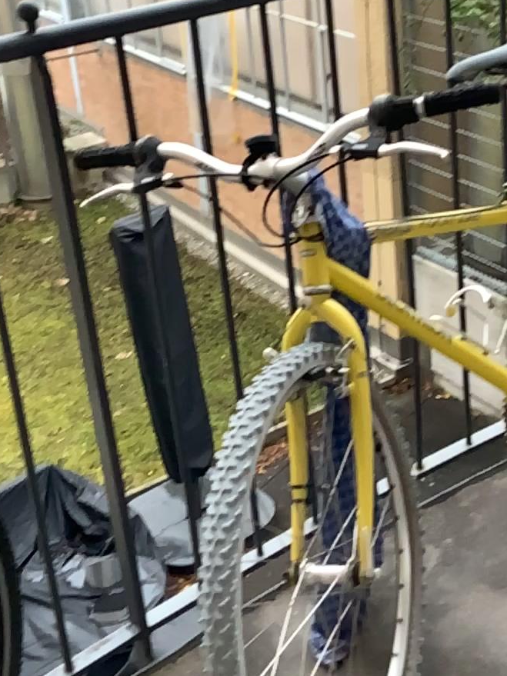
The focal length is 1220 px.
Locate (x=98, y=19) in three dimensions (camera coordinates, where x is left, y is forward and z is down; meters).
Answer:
(0.20, 1.60, -0.42)

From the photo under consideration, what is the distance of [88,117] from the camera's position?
5.54ft

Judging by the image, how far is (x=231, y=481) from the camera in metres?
1.47

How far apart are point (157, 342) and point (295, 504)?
311 mm

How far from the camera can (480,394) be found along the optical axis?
7.48ft

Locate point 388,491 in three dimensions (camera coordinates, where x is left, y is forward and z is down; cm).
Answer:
(-21, 189, 24)

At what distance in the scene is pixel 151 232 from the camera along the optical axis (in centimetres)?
174

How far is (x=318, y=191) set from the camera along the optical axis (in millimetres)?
1711

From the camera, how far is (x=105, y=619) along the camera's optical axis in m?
1.96

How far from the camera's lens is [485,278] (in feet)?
7.31

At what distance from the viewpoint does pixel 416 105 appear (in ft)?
5.09

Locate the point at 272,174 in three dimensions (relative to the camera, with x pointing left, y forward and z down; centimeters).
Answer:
(-3, 167, -22)

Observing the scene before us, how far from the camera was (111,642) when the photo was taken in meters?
1.95
